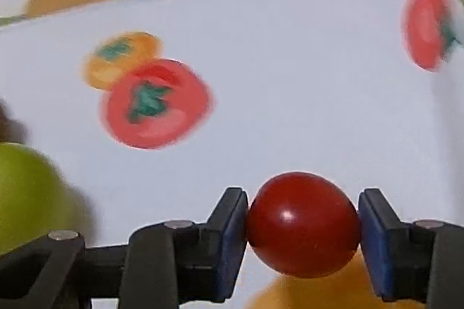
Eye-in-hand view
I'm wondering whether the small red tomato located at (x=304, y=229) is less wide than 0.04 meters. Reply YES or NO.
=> YES.
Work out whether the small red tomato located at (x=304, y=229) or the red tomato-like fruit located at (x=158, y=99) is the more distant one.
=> The red tomato-like fruit is the more distant one.
